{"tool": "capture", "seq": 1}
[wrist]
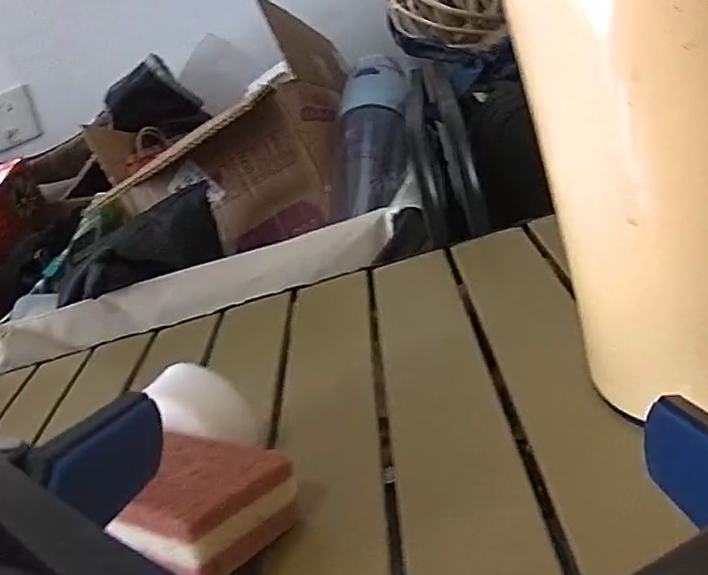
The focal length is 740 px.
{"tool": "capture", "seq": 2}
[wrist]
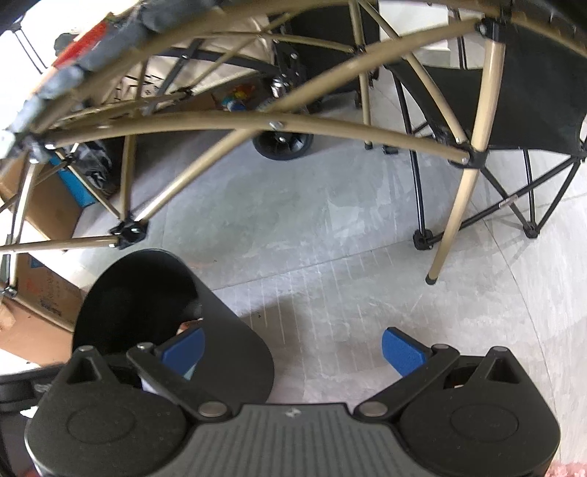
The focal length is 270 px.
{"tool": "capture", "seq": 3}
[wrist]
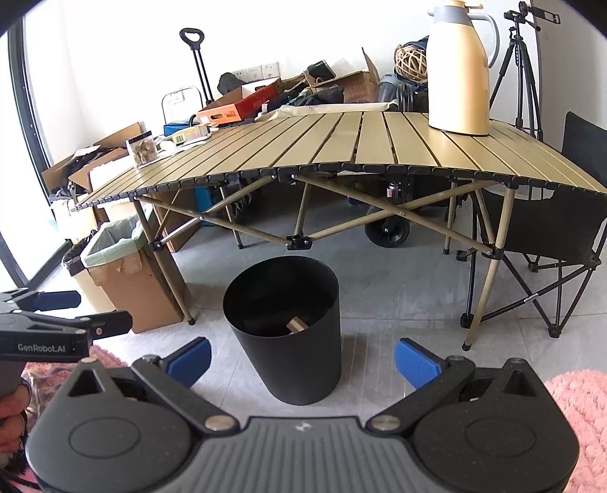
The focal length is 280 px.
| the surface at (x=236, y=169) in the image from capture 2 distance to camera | 767 millimeters |
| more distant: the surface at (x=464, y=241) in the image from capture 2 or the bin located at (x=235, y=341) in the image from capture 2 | The surface at (x=464, y=241) in the image from capture 2 |
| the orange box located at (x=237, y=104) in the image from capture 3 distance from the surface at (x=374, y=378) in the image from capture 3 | 965 millimeters |
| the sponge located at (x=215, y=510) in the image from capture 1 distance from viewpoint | 261 millimeters |
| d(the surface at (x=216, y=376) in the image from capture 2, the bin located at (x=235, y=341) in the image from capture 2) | 66 millimeters |
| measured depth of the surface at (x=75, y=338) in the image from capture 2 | 261 millimeters |
